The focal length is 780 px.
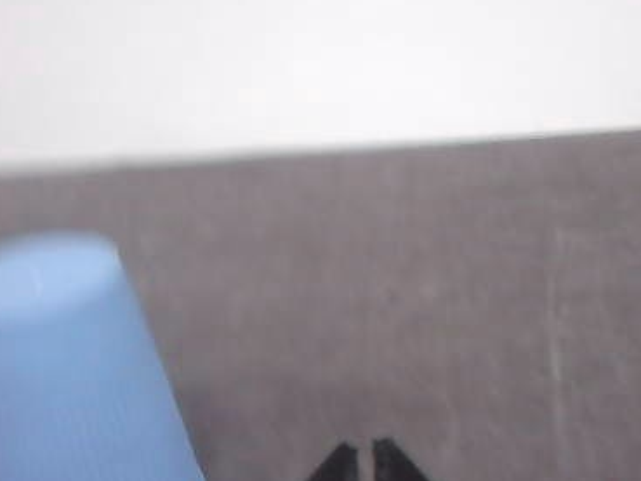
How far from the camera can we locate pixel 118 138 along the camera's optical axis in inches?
29.10

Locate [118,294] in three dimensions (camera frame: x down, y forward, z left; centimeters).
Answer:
(1.9, 27.5, 6.9)

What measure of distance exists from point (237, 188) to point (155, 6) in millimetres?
172

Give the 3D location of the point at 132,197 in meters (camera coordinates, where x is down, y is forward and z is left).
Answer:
(-0.035, 0.660, 0.154)

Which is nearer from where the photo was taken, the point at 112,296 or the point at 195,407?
the point at 112,296

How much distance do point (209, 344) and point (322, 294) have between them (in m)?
0.079

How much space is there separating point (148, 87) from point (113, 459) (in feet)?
1.631

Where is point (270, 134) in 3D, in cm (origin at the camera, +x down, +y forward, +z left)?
(-9.6, 72.6, 4.6)

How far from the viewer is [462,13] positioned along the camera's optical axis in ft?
2.180

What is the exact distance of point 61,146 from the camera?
2.451ft

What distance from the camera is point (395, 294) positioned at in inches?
18.35

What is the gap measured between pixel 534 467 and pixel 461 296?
15.2 cm

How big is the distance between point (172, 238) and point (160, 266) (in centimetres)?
4.6

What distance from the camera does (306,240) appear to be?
1.798 feet

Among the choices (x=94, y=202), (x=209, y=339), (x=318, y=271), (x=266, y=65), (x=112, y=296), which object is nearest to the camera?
(x=112, y=296)

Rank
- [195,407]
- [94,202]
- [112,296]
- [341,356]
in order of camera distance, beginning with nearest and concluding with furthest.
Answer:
1. [112,296]
2. [195,407]
3. [341,356]
4. [94,202]

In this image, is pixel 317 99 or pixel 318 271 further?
pixel 317 99

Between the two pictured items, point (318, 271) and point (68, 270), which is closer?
point (68, 270)

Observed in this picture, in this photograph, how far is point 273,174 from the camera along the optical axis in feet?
2.237

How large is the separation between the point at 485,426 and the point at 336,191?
1.035ft

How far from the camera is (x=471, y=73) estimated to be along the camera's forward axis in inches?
26.98

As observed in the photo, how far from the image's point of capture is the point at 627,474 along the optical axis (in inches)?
12.12

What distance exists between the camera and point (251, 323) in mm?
448
